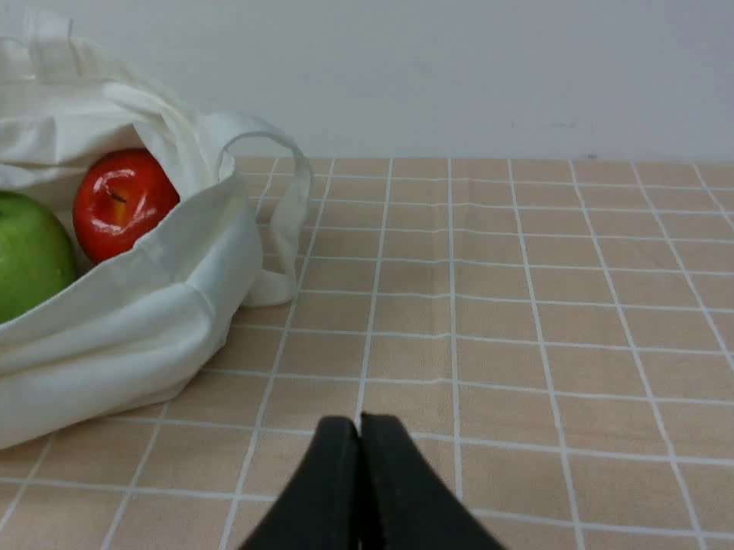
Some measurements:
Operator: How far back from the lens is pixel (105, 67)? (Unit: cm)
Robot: 36.7 centimetres
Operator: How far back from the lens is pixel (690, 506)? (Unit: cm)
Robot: 9.3 centimetres
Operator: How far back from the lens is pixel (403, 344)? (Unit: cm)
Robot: 38.4 centimetres
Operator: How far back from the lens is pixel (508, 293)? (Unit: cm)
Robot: 42.5 centimetres
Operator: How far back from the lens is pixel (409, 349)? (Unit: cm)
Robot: 38.1 centimetres
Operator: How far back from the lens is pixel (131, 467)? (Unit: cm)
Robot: 30.7 centimetres
